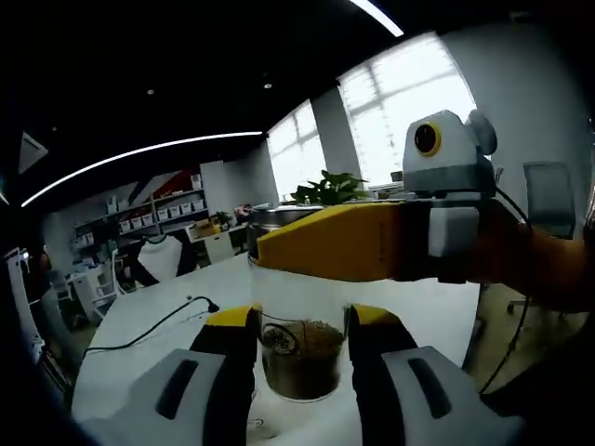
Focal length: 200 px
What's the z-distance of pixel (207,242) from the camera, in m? about 2.636 m
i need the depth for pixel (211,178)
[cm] about 484.4 cm
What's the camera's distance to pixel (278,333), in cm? about 8.3 cm
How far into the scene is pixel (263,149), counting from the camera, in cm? about 453.1 cm
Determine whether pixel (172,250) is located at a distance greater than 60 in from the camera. nope
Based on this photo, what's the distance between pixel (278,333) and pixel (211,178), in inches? about 217.2 in
